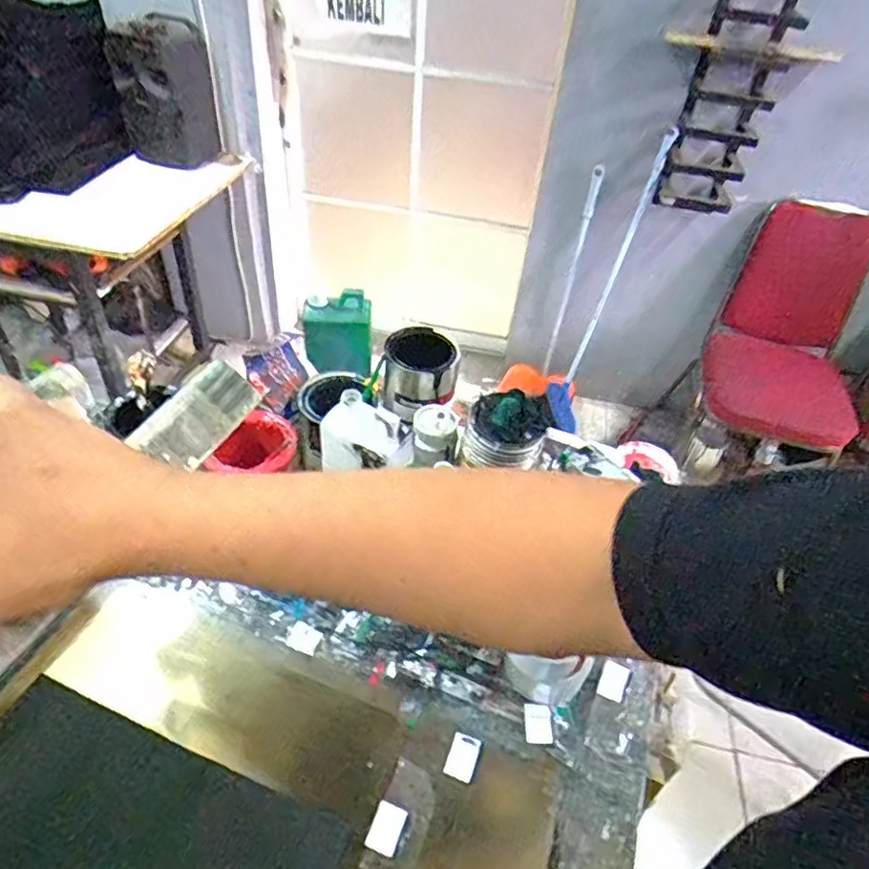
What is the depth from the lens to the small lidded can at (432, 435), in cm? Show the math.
Opposite edges: (434, 404), (434, 466)
Actual size across the line of sight ≈ 8.6 cm
Size in pixels = 466 − 404 = 62 px
Focal length ≈ 610 px
Distance from the camera = focal length × actual size ÷ size in pixels = 610 × 8.6 ÷ 62 = 84.6 cm
